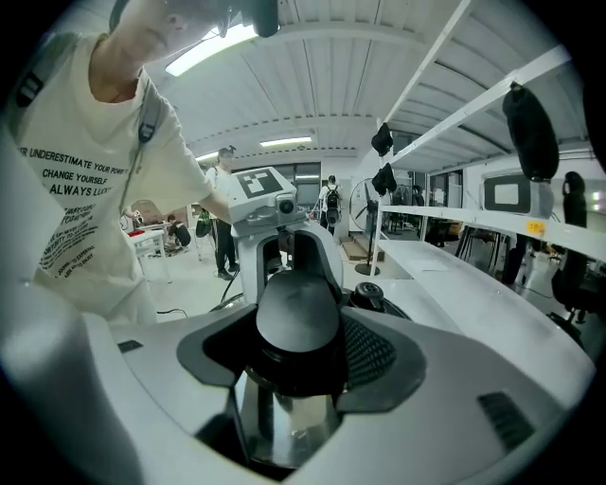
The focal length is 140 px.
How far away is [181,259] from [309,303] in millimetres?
3782

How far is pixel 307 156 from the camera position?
13.899 ft

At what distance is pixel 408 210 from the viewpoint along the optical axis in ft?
2.785

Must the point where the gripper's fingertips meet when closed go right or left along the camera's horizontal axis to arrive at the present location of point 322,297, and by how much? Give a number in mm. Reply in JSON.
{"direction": "right", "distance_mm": 22}

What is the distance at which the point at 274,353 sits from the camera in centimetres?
6.5

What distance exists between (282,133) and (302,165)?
146.6 cm

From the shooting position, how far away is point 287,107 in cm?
212.3

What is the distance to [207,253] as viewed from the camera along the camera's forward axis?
3039 millimetres

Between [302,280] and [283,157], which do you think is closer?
[302,280]

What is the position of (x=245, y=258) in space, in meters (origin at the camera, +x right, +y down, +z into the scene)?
(-0.059, 0.020, 0.148)

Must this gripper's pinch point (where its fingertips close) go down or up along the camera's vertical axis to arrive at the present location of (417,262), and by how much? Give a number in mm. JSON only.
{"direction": "down", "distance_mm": 117}

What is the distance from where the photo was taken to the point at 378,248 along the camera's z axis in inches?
58.98

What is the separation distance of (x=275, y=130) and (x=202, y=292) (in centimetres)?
336.4

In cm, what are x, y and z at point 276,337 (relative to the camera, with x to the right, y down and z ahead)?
(-1.3, 5.4, 6.9)

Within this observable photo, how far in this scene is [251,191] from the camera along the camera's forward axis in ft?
0.583

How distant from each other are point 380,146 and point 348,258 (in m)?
2.047

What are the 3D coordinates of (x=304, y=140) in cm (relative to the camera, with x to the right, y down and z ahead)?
(8.1, -226.5, 291.7)

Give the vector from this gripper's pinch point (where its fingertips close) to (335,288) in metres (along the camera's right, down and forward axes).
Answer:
(0.038, -0.009, 0.015)

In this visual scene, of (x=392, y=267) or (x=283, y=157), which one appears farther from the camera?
(x=283, y=157)

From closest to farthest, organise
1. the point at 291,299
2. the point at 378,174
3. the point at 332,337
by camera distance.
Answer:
the point at 332,337, the point at 291,299, the point at 378,174

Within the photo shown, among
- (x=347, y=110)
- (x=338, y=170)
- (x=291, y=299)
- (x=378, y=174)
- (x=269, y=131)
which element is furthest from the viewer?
(x=338, y=170)

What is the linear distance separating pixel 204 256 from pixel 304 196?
3320 mm

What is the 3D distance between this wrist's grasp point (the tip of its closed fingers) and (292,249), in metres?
0.102

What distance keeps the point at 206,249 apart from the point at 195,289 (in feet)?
6.302

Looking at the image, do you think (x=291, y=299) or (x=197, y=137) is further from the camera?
(x=197, y=137)

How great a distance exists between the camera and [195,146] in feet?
9.832

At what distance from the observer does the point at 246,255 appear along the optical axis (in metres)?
0.150
